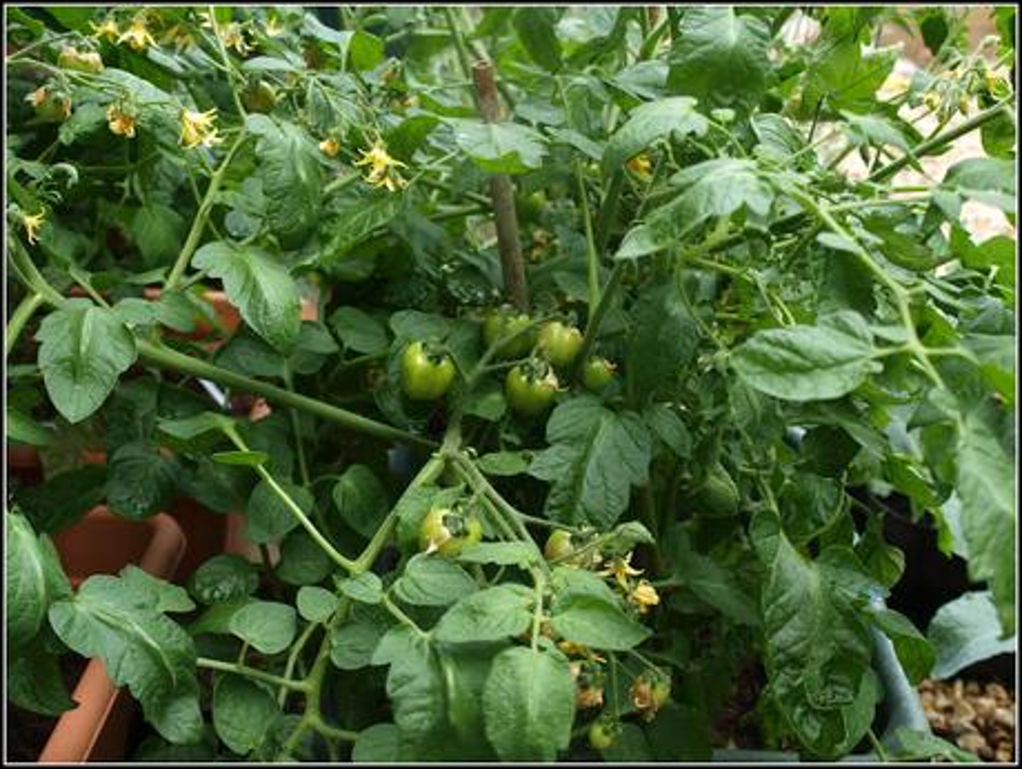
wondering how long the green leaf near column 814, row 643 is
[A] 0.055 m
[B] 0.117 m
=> [B]
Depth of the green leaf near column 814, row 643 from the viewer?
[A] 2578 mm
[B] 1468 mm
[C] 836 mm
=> [C]
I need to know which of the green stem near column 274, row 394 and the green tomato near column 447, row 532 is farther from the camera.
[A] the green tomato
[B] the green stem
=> [B]
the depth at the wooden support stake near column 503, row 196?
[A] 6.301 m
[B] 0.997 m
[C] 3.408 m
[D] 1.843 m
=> [B]
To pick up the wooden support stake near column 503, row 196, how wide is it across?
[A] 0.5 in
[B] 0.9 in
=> [A]
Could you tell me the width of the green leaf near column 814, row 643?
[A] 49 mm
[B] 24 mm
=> [A]
